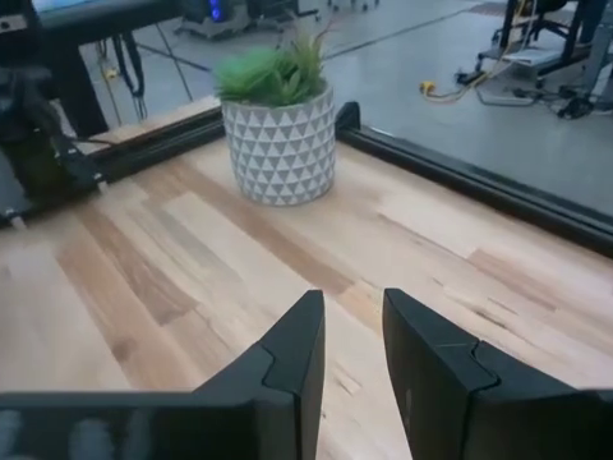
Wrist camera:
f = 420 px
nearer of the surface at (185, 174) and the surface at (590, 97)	the surface at (185, 174)
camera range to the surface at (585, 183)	1.97 m
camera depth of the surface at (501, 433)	0.05 m
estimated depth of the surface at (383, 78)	3.37 m
